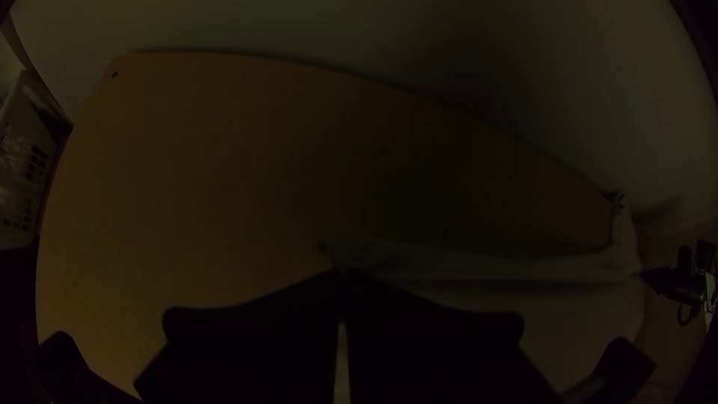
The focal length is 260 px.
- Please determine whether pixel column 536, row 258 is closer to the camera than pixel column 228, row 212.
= no
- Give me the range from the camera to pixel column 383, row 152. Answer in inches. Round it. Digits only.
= 7
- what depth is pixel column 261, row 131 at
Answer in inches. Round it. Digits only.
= 6
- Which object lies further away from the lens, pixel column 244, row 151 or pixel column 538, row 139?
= pixel column 538, row 139
